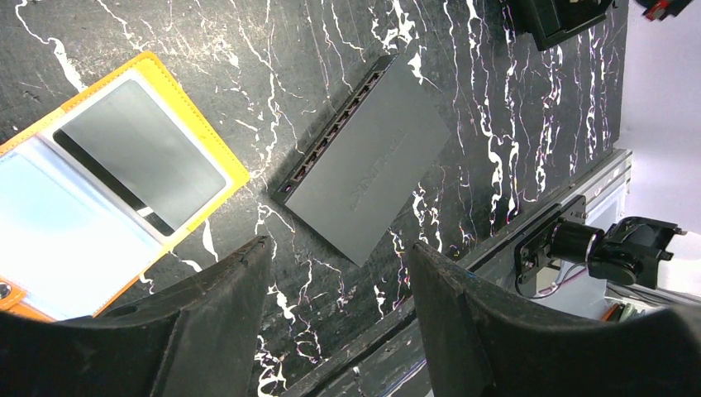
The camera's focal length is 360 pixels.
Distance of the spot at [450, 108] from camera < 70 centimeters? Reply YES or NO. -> YES.
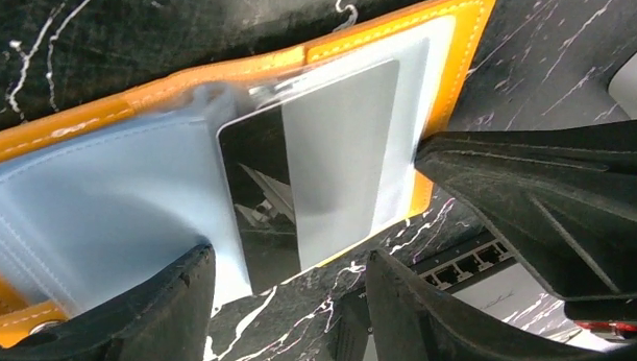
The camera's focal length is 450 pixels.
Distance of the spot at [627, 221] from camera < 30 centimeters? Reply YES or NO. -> YES.
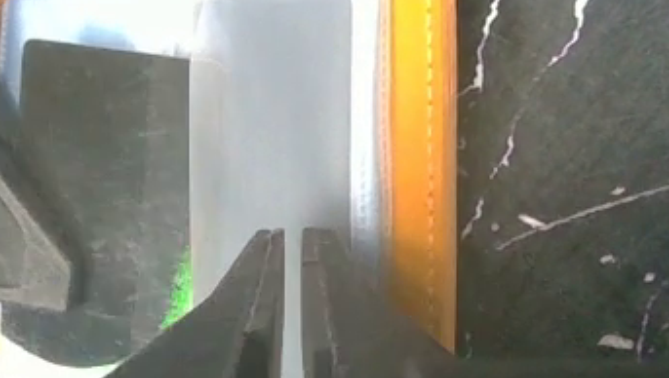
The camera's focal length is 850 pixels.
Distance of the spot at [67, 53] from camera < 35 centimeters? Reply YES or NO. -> YES.
